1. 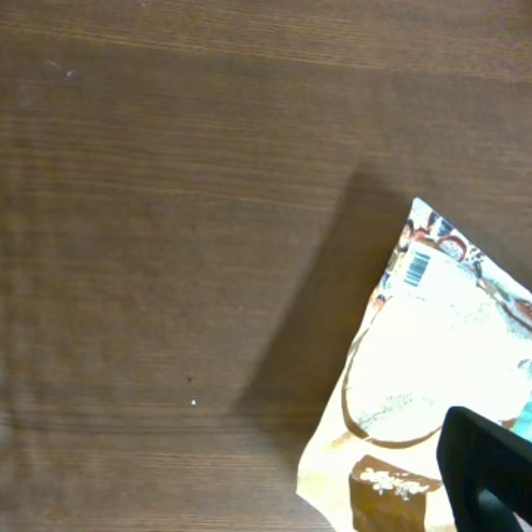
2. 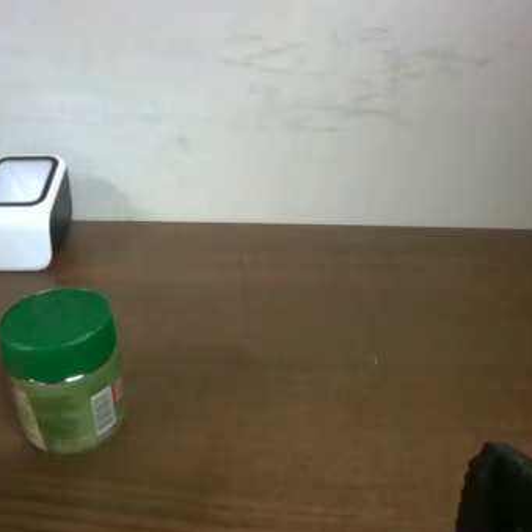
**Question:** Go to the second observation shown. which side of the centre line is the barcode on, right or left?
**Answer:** left

